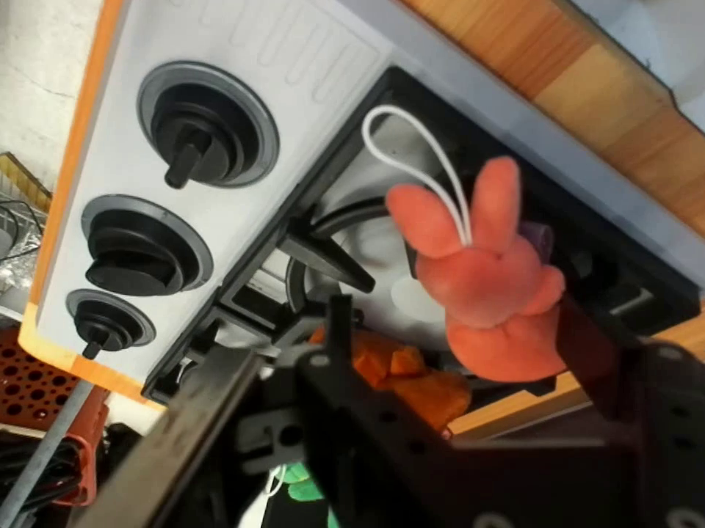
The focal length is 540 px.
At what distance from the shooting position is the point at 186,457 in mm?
89

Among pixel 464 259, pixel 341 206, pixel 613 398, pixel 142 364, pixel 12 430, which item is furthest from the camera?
pixel 12 430

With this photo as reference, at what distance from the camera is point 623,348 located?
12.3cm

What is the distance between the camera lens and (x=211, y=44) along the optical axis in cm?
16.2

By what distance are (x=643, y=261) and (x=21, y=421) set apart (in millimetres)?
1082

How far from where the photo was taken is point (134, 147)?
0.200 m

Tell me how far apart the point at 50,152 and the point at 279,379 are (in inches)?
44.62

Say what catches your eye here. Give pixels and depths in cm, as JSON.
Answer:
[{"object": "burner grate", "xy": [327, 258], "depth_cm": 19.4}]

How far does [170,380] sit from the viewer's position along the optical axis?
1.042 feet

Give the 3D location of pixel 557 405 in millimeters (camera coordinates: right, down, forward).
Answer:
(110, 77, 286)

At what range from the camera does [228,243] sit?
0.228 m

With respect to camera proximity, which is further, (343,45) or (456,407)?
(456,407)

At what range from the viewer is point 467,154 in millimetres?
160

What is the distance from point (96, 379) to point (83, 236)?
0.196 meters

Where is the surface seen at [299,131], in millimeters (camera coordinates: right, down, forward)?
(-17, -43, 177)

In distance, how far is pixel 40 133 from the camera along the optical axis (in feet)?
3.387

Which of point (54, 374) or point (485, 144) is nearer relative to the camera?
point (485, 144)

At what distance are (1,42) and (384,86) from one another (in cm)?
100.0
